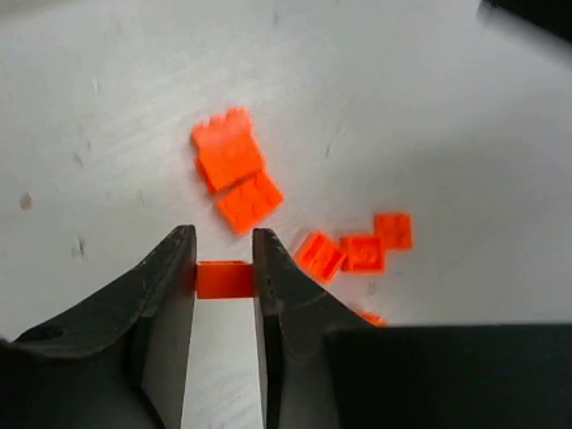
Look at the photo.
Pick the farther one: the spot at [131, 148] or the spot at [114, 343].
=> spot at [131, 148]
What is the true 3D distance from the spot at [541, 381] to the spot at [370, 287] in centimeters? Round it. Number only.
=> 19
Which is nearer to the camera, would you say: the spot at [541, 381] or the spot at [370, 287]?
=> spot at [541, 381]
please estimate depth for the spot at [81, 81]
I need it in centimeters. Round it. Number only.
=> 20
